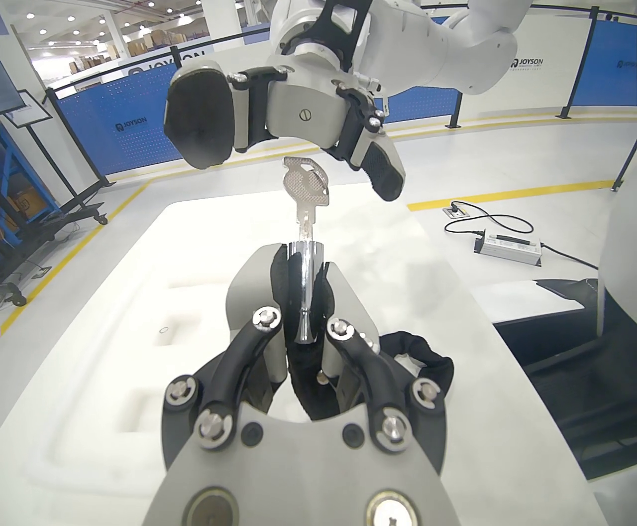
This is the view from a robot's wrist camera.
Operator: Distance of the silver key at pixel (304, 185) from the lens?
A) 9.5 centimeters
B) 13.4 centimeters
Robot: B)
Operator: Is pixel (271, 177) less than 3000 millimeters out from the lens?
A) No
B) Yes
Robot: B)
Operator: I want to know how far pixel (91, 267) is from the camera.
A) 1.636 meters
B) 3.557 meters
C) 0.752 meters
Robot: A)
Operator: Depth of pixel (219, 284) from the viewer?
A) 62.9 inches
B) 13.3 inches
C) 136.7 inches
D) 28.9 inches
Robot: B)
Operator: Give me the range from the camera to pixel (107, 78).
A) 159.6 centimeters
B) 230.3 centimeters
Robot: B)
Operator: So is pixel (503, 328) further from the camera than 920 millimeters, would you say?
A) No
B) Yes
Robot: A)
